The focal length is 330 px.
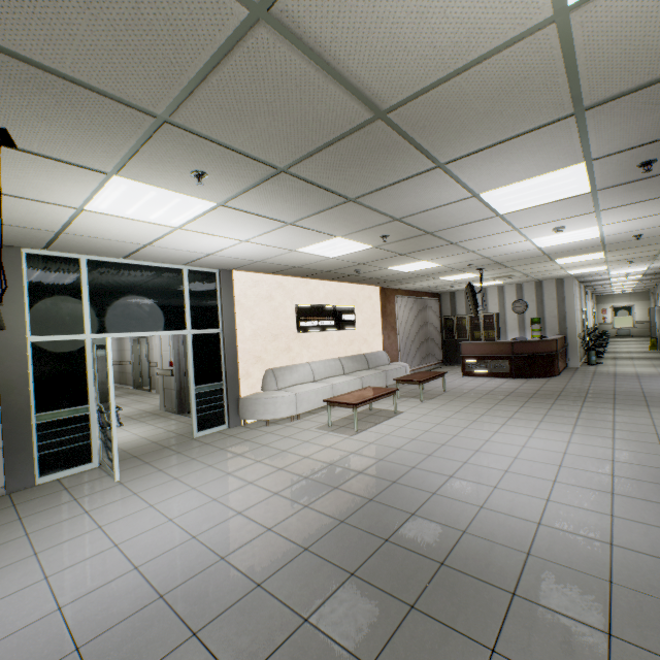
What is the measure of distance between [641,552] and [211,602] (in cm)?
328

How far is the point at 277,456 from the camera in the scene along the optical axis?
5.07 metres

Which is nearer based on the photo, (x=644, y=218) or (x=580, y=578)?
(x=580, y=578)

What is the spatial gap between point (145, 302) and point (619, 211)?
295 inches

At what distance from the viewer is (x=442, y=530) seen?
299 centimetres

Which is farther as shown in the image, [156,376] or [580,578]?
[156,376]

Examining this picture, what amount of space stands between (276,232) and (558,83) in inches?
133

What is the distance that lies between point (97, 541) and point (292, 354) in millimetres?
5424

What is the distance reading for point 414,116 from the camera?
2.24m

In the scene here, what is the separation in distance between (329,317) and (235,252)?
407cm

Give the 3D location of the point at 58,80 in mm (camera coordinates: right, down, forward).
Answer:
(-1450, -1329, 1761)

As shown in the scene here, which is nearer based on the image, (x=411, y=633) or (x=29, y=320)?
(x=411, y=633)

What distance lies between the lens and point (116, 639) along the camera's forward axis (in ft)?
6.86

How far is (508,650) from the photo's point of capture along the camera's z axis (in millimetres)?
1869

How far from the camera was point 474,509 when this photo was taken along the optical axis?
3285 mm

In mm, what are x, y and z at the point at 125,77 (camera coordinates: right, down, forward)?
(-1097, -1351, 1769)

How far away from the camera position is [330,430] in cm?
621

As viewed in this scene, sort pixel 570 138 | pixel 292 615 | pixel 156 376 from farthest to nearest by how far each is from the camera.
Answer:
pixel 156 376
pixel 570 138
pixel 292 615

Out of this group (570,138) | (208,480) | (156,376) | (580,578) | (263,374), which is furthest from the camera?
(156,376)

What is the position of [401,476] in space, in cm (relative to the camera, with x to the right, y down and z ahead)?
(89, 183, 411)

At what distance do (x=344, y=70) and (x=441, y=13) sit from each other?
0.52 m

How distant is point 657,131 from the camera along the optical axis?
8.63 ft

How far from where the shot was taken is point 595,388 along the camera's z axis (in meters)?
8.36
